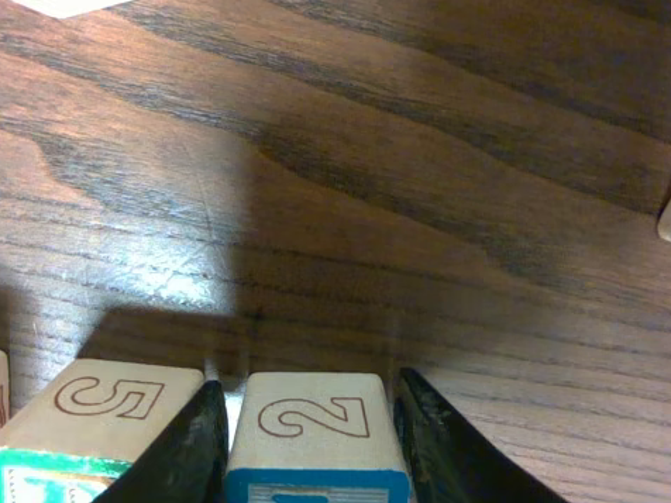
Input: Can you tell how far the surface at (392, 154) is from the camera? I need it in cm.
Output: Depth: 9.0 cm.
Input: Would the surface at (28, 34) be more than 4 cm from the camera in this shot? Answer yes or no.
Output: yes
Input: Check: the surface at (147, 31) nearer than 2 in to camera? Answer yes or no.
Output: no
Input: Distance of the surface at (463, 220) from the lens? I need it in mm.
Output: Approximately 94 mm.
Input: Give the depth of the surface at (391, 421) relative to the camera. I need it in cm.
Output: It's about 8.4 cm away.
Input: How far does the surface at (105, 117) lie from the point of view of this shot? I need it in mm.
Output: Somewhere near 85 mm.
